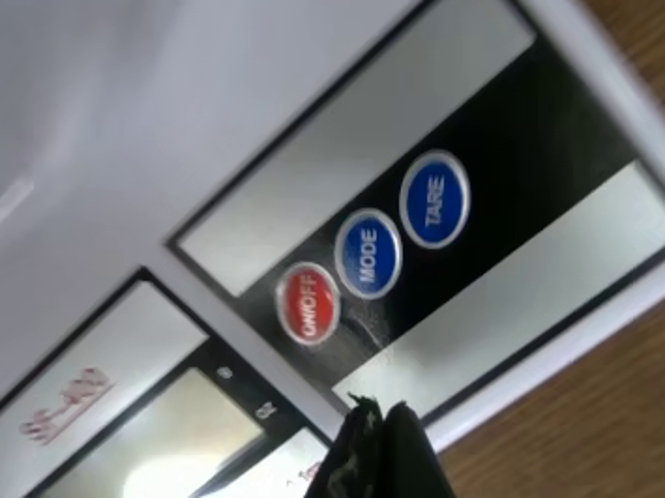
Of the pair the point at (x=452, y=249) and the point at (x=519, y=416), the one farther out is the point at (x=519, y=416).
Comparing the point at (x=465, y=261) and the point at (x=238, y=497), the more distant object is the point at (x=238, y=497).
The point at (x=379, y=379) is at a depth of four inches.
The depth of the point at (x=315, y=197) is four inches.
The vector from the point at (x=465, y=261) to the point at (x=238, y=497) has a length of three inches.
The depth at the point at (x=2, y=190) is four inches.
